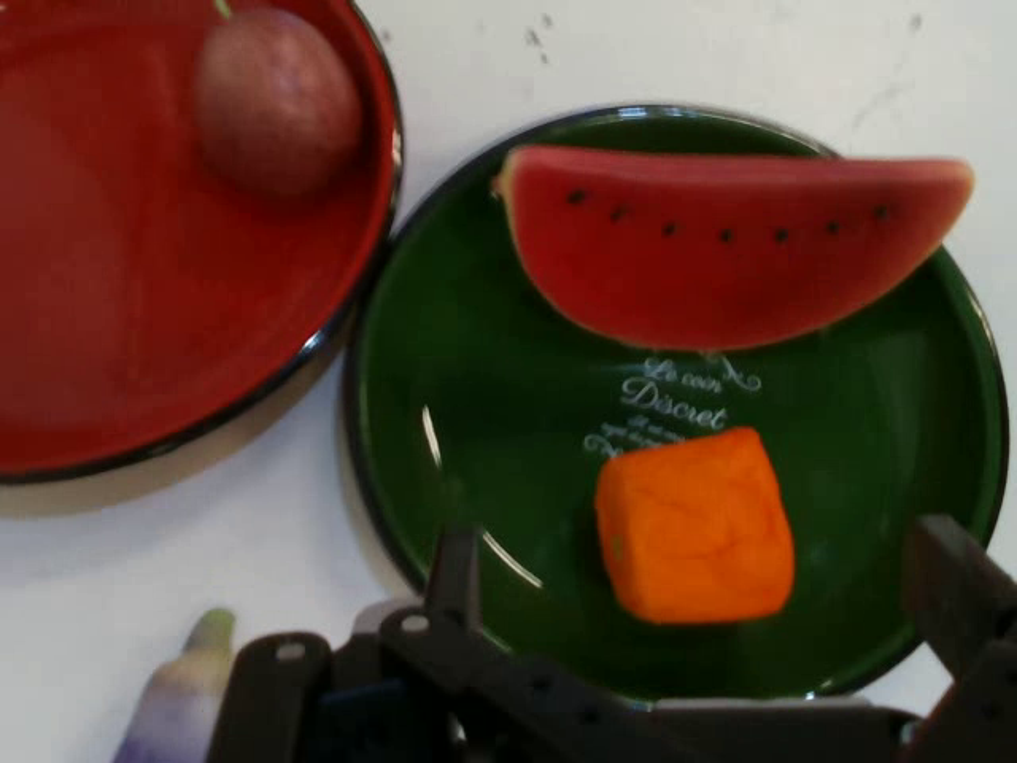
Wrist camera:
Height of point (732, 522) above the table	57 mm
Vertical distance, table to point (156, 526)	0 mm
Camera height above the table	331 mm
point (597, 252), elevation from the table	55 mm
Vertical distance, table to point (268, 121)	50 mm
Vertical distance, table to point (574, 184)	80 mm
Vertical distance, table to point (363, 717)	207 mm
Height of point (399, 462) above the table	21 mm
